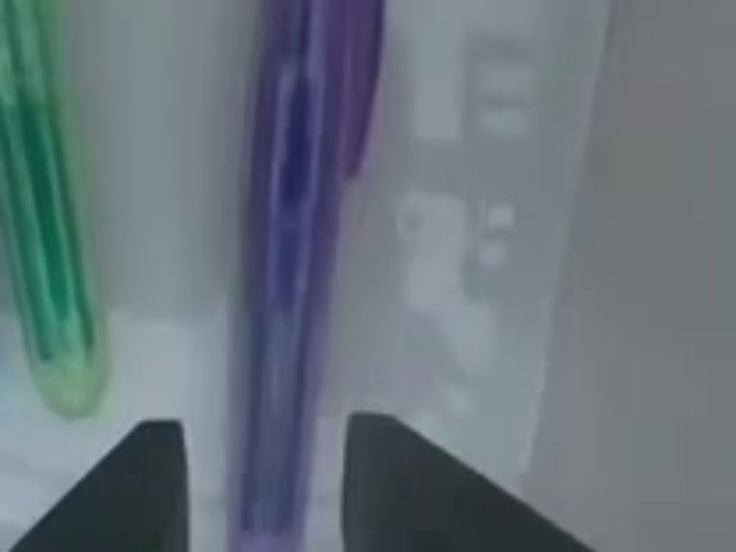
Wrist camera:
How far back from the lens is the spot at pixel (603, 543)? No need to be exact.
About 15 cm.

How far back from the lens is the spot at pixel (592, 214)? No need to be exact.
About 16 cm.

How far back from the lens is the spot at pixel (107, 90)? No need to be exact.
About 14 cm.

How far back from the lens is the spot at pixel (83, 263)? No need to be exact.
About 15 cm.

How far back from the lens is the spot at pixel (468, 221)? No need to be exact.
About 16 cm.

How far back from the lens is the spot at pixel (716, 376)? No need to be exact.
About 13 cm.

I want to know how far the spot at pixel (362, 405) is from the camera. No need to be exact.
About 16 cm.

